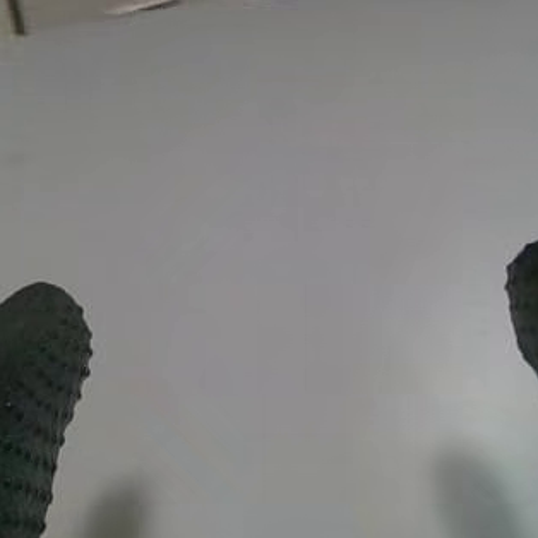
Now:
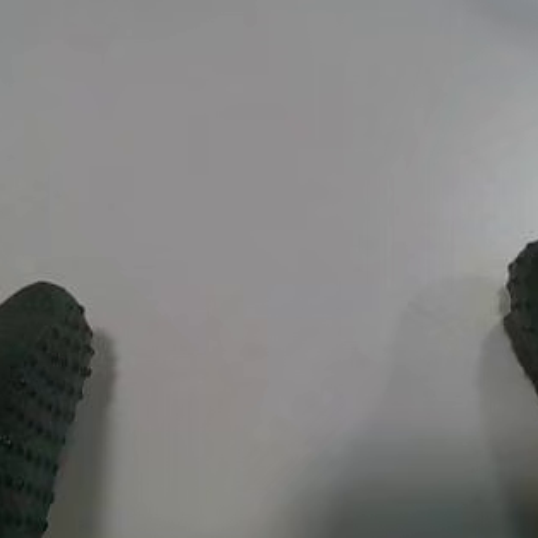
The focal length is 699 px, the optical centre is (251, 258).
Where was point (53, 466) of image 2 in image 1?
on the gripper
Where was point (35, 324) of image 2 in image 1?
on the gripper
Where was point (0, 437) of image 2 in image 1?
on the gripper
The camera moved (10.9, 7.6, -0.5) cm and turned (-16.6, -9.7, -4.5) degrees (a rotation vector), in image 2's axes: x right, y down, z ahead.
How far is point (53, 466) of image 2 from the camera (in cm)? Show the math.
Same point in image 1: it moves with the camera, so can't triangulate
Depth: about 8.2 cm
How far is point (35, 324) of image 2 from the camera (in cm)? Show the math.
Same point in image 1: it moves with the camera, so can't triangulate
Depth: about 8.4 cm
